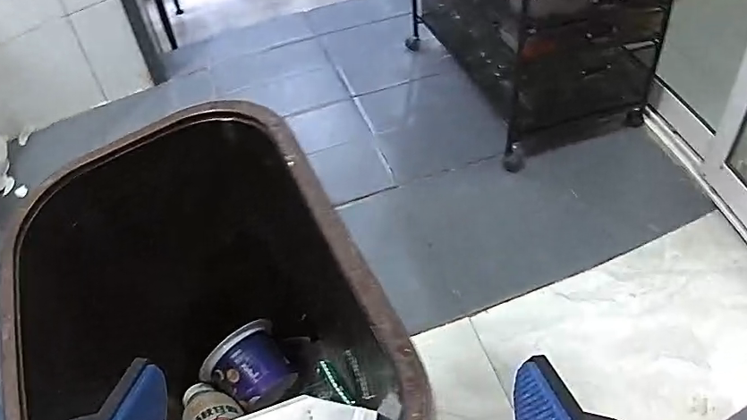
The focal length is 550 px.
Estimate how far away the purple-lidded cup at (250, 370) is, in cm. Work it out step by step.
Actual size ~ 7.6 cm
Edges: (216, 390), (284, 351)
Size in the image = sqrt((284 - 216)**2 + (390 - 351)**2) = 78 px
Distance from the camera = focal length * actual size / size in the image = 550 * 7.6 / 78 = 53.6 cm
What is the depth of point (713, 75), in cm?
110.1
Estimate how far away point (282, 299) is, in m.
0.528
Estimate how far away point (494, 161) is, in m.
1.031
